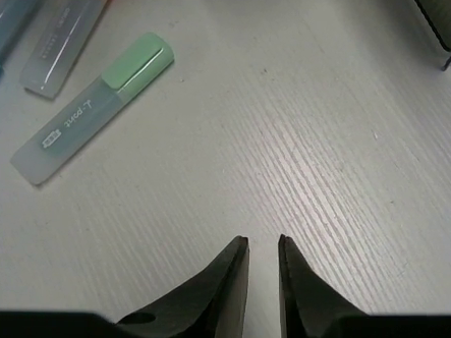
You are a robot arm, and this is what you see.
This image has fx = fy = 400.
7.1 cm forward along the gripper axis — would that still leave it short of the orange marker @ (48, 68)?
yes
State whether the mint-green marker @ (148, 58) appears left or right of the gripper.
left
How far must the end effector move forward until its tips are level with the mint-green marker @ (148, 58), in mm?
around 144 mm
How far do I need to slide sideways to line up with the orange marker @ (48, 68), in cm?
13.9 cm to the left
